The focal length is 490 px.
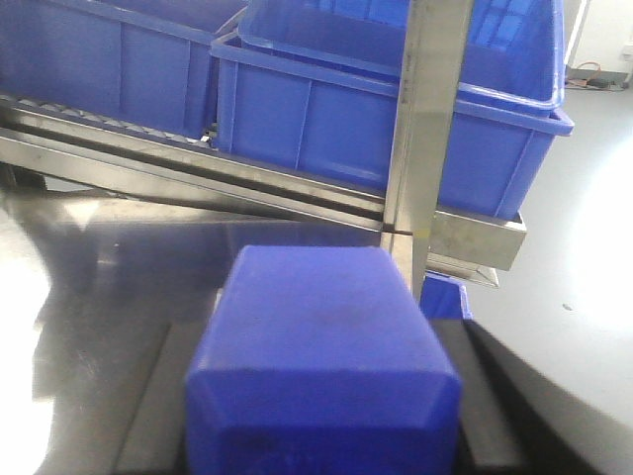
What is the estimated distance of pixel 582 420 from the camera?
2.88 inches

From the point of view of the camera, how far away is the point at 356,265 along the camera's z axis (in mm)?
109

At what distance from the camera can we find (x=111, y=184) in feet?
2.252

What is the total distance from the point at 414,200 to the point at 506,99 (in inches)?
6.55

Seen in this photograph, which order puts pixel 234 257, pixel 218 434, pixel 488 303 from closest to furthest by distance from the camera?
1. pixel 218 434
2. pixel 234 257
3. pixel 488 303

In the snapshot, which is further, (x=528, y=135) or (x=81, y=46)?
(x=81, y=46)

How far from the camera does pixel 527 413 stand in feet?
0.254

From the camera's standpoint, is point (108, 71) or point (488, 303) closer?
point (108, 71)

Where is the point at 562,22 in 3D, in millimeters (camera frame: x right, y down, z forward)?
(349, -284, 697)

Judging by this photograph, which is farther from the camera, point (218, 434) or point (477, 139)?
point (477, 139)

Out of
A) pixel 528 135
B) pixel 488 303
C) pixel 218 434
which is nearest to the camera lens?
pixel 218 434

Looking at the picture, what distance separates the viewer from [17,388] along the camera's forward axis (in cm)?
39.8

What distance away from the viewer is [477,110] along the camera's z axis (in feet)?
1.984

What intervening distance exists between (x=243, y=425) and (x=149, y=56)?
72.7 centimetres

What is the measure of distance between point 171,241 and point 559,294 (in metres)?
1.563

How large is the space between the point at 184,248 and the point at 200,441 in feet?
1.738

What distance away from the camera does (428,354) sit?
7.8 centimetres

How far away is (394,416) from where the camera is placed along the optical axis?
0.073m

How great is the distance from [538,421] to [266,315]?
4.8 centimetres

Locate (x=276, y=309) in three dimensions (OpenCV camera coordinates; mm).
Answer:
(-7, 17, 93)

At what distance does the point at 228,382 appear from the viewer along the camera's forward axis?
74mm

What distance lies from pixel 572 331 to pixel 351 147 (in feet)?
4.177

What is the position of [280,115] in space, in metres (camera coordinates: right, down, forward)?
(-0.049, -0.146, 0.667)
